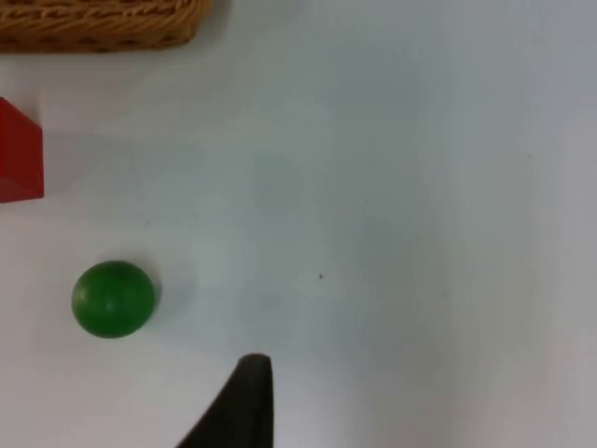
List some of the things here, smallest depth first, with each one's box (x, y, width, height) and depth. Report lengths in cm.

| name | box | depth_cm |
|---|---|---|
| green ball | [72, 261, 85, 77] | 31.4 |
| brown wicker basket | [0, 0, 212, 52] | 31.9 |

